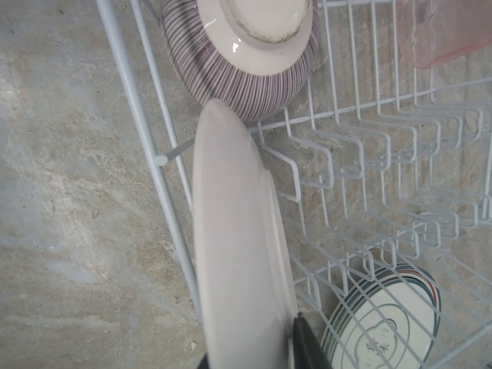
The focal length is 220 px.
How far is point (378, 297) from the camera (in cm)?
28.0
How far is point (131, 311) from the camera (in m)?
0.21
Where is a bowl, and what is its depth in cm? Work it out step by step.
Position in the image: (238, 69)
Edges: (170, 61), (312, 61)
Span in pixels = 312 - 170 = 142 px
Real span ~ 8.9 cm
Depth = focal length * real span / span in pixels = 220 * 8.9 / 142 = 13.8 cm
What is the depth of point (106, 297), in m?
0.20
